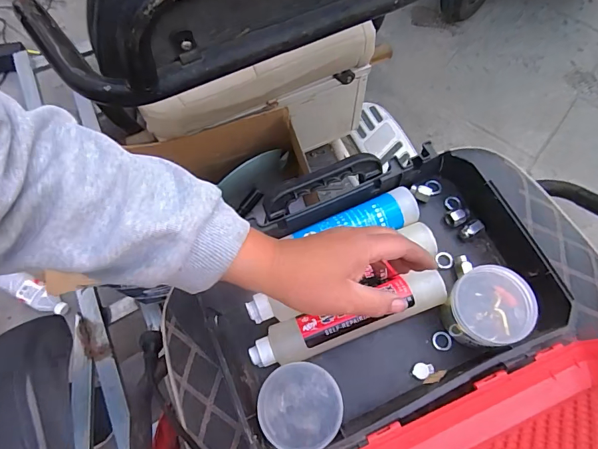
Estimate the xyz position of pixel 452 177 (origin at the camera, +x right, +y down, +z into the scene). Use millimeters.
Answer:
(205, -64, 533)

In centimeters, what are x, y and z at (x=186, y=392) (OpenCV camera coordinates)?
(-13.0, 19.4, 46.1)

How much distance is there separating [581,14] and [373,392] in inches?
62.39

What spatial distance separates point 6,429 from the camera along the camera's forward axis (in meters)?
0.272

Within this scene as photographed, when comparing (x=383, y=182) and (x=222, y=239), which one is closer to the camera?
(x=222, y=239)

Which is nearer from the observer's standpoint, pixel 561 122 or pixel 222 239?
pixel 222 239

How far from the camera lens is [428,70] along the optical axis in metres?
1.263

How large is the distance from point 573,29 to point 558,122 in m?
0.412

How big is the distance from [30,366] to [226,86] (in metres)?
0.429

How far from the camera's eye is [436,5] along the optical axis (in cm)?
125.8

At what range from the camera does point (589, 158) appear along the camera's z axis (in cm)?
118.5

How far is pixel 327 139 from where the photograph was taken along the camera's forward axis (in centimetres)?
85.3

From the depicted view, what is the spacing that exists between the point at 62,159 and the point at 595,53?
5.352 feet

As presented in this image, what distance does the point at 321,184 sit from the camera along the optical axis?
1.502 ft

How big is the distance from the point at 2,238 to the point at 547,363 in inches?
18.74

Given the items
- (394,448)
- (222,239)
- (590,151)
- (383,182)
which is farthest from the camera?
(590,151)

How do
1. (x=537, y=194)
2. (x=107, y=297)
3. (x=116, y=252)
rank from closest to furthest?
(x=116, y=252), (x=537, y=194), (x=107, y=297)

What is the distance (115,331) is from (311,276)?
2.700 feet

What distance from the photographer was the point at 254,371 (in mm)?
460

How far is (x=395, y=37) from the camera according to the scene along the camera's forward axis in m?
1.304

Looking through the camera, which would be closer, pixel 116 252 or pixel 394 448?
pixel 116 252

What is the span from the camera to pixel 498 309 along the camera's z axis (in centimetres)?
44.4

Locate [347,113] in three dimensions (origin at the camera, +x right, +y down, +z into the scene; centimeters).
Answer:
(9.8, -22.4, 80.1)
